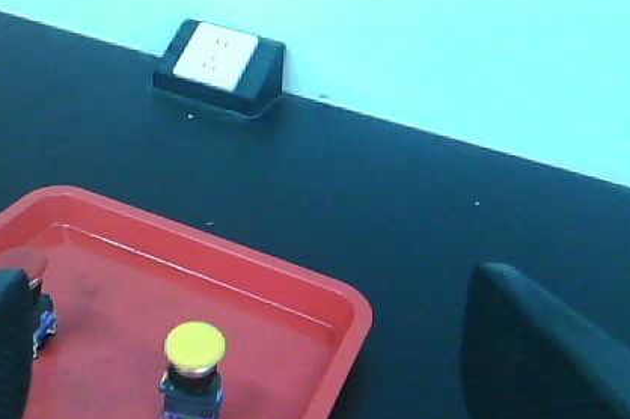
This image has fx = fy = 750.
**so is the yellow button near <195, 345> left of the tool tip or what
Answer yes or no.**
yes

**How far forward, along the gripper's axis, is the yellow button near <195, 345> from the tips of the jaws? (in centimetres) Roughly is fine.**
29 centimetres

